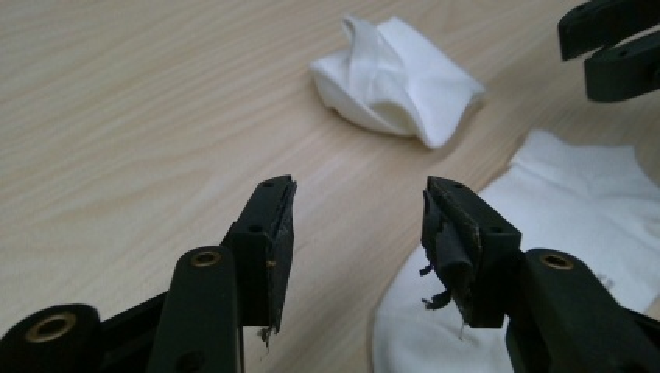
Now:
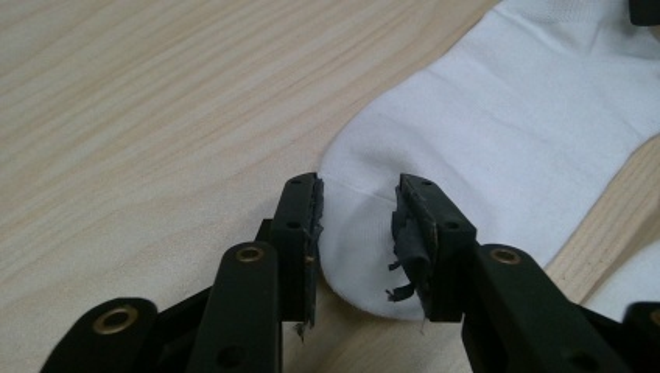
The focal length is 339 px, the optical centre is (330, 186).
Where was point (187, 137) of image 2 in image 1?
[181, 121]
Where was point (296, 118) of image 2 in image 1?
[259, 111]
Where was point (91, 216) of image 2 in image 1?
[112, 168]
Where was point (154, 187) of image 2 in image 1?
[157, 151]
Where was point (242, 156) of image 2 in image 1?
[219, 133]
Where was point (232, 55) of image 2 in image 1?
[215, 71]
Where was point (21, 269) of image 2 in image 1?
[63, 198]
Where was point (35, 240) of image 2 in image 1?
[73, 181]
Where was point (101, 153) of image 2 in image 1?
[120, 130]
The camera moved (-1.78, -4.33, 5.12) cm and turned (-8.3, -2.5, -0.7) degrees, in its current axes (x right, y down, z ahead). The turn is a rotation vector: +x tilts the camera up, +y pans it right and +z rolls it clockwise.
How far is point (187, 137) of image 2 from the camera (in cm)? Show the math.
Match in image 1: (181, 121)
Lens distortion: small
Without the rotation = (181, 121) rotated by (8.3, 2.5, 0.7) degrees = (194, 68)
Disparity in y = 68 - 137 = -69 px
Pixels from centre = 68 - 186 = -118 px
Depth = (focal length · move down - pixels from centre · move ahead) / disparity = (339 · (-4.33) - (-118) · 5.12) / (-69) = (-1467.87 - (-604.16)) / (-69) = -863.71 / (-69) = 12.5 cm
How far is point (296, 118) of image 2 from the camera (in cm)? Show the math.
Match in image 1: (259, 111)
Lens distortion: small
Without the rotation = (259, 111) rotated by (8.3, 2.5, 0.7) degrees = (273, 57)
Disparity in y = 57 - 118 = -61 px
Pixels from centre = 57 - 186 = -129 px
Depth = (focal length · move down - pixels from centre · move ahead) / disparity = (339 · (-4.33) - (-129) · 5.12) / (-61) = (-1467.87 - (-660.48)) / (-61) = -807.39 / (-61) = 13.2 cm
